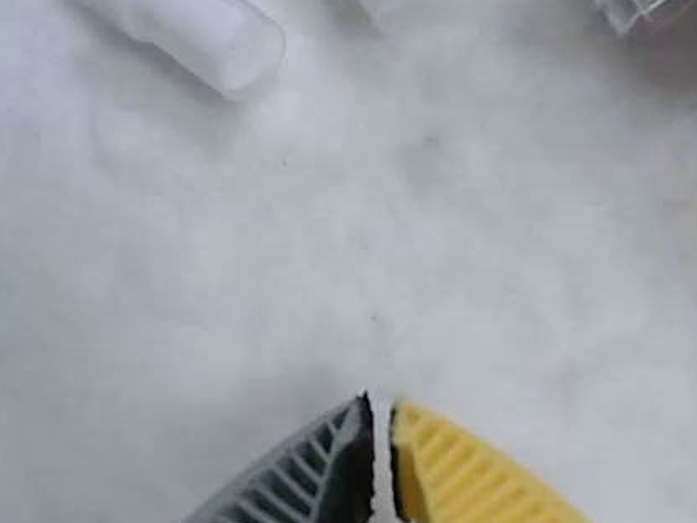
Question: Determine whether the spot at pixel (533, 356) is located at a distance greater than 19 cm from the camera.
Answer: no

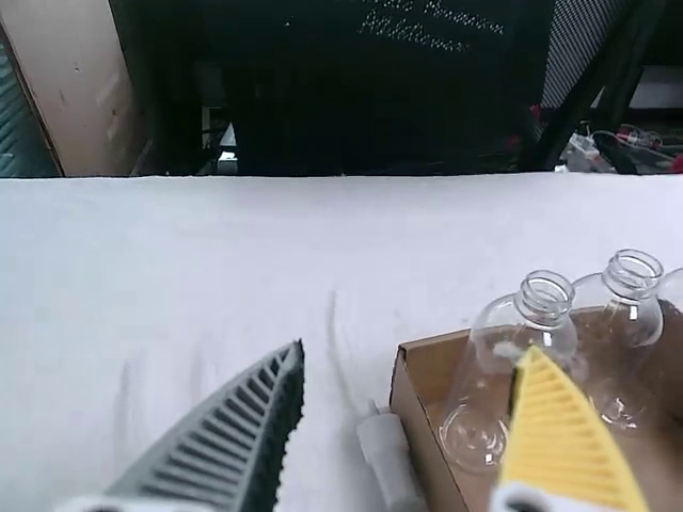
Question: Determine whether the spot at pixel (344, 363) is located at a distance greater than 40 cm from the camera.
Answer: no

